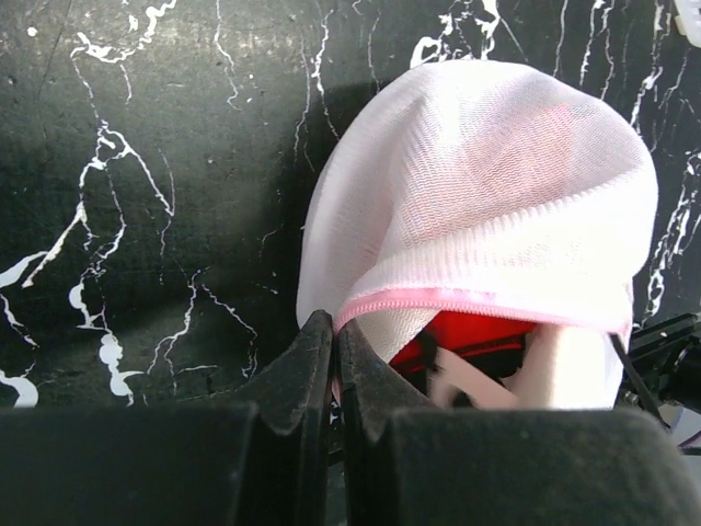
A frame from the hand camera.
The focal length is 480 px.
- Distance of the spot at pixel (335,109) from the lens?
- 213 mm
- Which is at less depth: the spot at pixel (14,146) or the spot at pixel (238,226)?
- the spot at pixel (14,146)
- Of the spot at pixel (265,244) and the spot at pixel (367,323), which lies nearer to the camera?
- the spot at pixel (367,323)
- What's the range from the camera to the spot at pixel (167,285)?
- 194 mm
